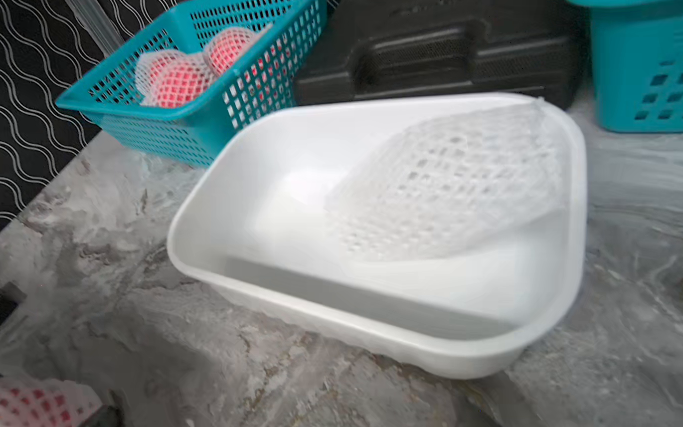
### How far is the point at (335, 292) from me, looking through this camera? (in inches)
around 9.6 in

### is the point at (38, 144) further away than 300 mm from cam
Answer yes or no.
yes

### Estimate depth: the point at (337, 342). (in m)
around 0.219 m

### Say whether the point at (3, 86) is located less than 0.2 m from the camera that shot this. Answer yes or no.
no

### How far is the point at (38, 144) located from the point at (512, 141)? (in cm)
around 75.5 cm

